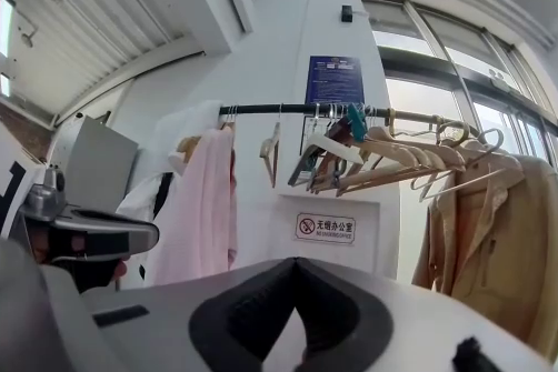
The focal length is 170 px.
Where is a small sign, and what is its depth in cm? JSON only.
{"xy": [325, 223], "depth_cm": 68.3}
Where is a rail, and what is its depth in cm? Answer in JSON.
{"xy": [270, 110], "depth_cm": 46.6}
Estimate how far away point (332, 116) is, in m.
0.42
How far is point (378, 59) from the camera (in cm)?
85.3
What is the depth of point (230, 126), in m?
0.44
